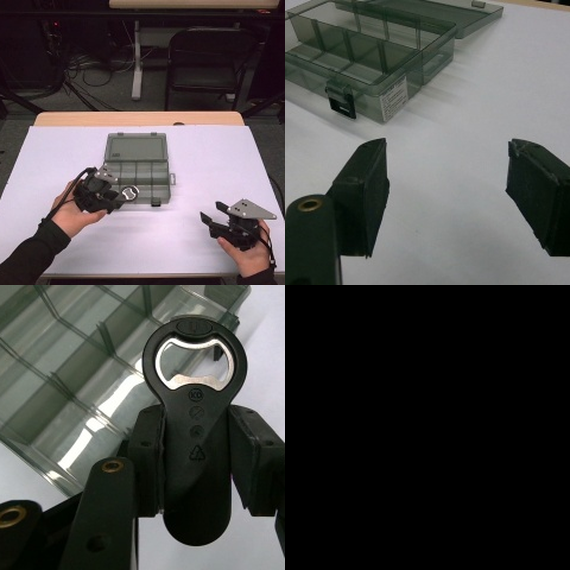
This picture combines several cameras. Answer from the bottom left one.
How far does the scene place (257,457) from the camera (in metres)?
0.073

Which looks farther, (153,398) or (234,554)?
(153,398)

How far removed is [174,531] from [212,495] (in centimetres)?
1.8

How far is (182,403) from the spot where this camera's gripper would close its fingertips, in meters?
0.013

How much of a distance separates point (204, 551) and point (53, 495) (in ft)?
0.373

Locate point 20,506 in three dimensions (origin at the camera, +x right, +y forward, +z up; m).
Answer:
(-0.029, 0.067, -0.019)

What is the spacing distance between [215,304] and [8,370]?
0.183 metres

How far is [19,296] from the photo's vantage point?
19.9cm

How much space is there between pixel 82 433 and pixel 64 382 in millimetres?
40

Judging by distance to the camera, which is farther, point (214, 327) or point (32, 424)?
point (32, 424)

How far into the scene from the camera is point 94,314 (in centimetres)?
23.4

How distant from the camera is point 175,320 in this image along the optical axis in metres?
0.100

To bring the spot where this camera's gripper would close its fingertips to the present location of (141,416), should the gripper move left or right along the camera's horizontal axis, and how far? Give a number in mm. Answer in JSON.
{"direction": "left", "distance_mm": 21}

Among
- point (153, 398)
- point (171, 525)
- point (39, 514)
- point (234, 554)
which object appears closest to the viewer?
point (39, 514)

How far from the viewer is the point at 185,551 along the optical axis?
6.88 inches

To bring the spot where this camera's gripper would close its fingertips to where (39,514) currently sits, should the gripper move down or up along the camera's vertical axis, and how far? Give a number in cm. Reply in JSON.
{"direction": "down", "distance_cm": 2.5}

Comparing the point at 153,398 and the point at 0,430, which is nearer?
the point at 0,430

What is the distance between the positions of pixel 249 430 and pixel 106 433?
0.137m

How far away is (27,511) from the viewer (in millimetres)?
66

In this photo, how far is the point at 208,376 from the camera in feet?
0.317

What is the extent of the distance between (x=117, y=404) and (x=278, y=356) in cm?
14.3

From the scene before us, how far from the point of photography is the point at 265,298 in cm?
22.5

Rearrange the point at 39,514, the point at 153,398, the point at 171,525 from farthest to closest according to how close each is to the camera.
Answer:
the point at 153,398 → the point at 171,525 → the point at 39,514

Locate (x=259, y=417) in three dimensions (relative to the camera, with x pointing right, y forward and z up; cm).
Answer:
(4.3, 8.9, 0.4)

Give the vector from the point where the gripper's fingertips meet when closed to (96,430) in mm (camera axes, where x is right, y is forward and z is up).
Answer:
(-55, 98, -7)

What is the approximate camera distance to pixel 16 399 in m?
0.218

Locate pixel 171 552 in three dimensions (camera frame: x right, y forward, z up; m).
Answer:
(0.020, 0.176, -0.086)
